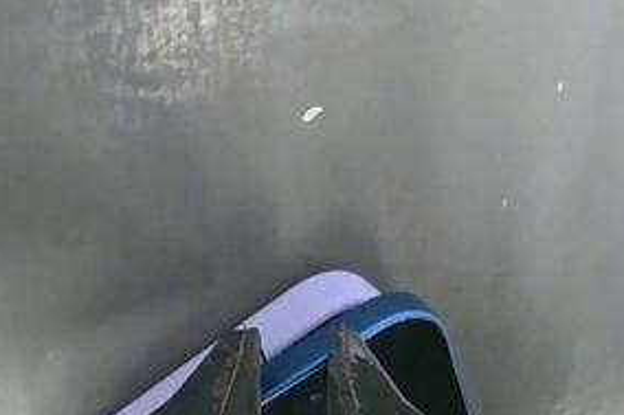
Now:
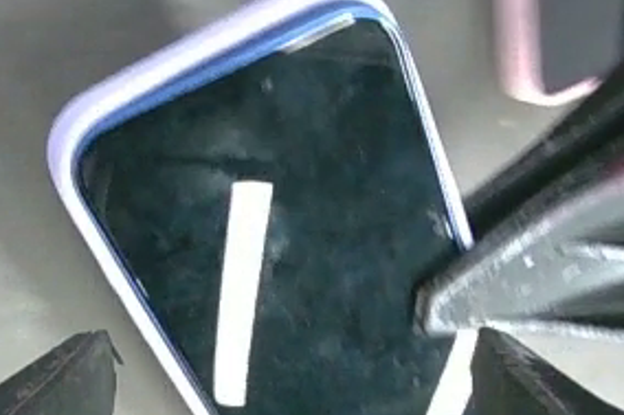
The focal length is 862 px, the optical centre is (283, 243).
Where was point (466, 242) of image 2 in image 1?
out of view
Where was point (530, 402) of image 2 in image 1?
on the gripper
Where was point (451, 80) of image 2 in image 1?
out of view
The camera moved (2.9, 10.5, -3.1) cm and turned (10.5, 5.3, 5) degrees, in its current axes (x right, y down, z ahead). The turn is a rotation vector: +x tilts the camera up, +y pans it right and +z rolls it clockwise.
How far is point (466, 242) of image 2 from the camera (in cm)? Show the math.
Match in image 1: out of view, so can't triangulate
Estimated depth ≈ 19.8 cm
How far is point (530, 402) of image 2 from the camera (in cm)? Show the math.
Match in image 1: it moves with the camera, so can't triangulate
Estimated depth ≈ 11.1 cm
